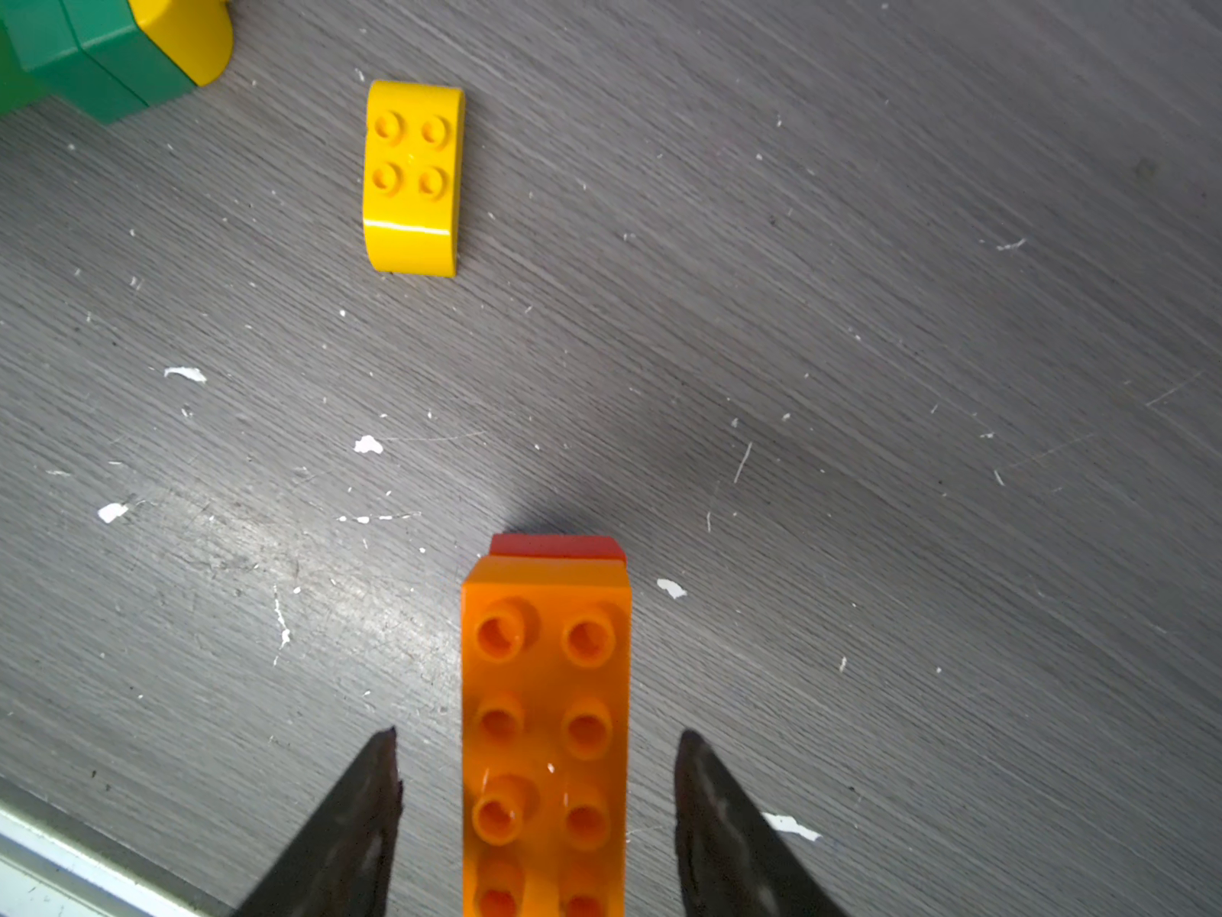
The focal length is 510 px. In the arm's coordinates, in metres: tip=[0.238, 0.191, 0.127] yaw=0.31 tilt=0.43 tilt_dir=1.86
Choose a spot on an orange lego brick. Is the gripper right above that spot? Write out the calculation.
Orange lego brick: at (543, 609)
Going straight down, the gripper lands at: (549, 749)
Gap right in the picture ~ -0.002 m
Gap up in the picture ~ 0.025 m
Picture right, in the arm's axes = (cos(yaw), sin(yaw)) = (cos(0.31), sin(0.31)) = (0.952, 0.305)
Picture up, in the arm's axes = (-sin(yaw), cos(yaw)) = (-0.305, 0.952)
Move = gap right * picture right + gap up * picture up = -0.002 * (0.952, 0.305) + 0.025 * (-0.305, 0.952) = (-0.010, 0.023) m
Goal = tip + move = (0.238, 0.191) + (-0.010, 0.023) = (0.228, 0.214) m
Distance to move = sqrt((-0.010)**2 + 0.023**2) = 0.025 m
Lined up (within 0.02 m)? 0.025 >= 0.02, so no
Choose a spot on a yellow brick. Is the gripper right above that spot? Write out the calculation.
Yellow brick: at (415, 116)
Going straight down, the gripper lands at: (549, 749)
Gap right in the picture ~ -0.047 m
Gap up in the picture ~ 0.159 m
Picture right, in the arm's axes = (cos(yaw), sin(yaw)) = (cos(0.31), sin(0.31)) = (0.952, 0.305)
Picture up, in the arm's axes = (-sin(yaw), cos(yaw)) = (-0.305, 0.952)
Move = gap right * picture right + gap up * picture up = -0.047 * (0.952, 0.305) + 0.159 * (-0.305, 0.952) = (-0.093, 0.137) m
Goal = tip + move = (0.238, 0.191) + (-0.093, 0.137) = (0.145, 0.328) m
Distance to move = sqrt((-0.093)**2 + 0.137**2) = 0.166 m
Lined up (within 0.02 m)? 0.166 >= 0.02, so no
